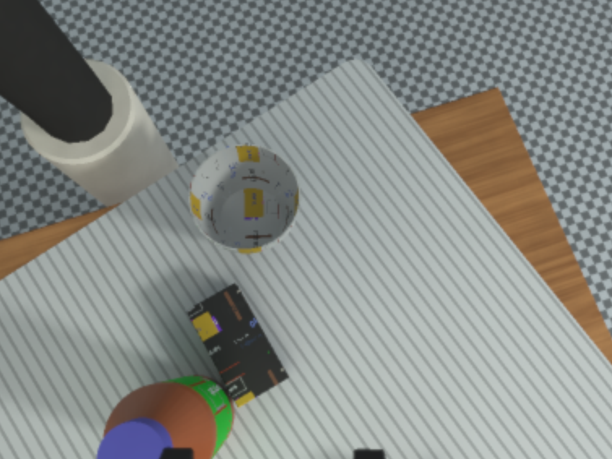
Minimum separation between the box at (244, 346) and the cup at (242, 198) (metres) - 0.022 m
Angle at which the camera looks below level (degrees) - 75 deg
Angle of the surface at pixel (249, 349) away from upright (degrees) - 90 deg
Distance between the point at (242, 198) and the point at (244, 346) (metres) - 0.116 m
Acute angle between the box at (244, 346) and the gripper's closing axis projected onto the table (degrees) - 60 deg
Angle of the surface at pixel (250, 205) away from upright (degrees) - 90 deg
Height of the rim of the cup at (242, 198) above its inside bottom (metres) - 0.049 m
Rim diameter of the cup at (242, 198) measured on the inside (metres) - 0.073 m
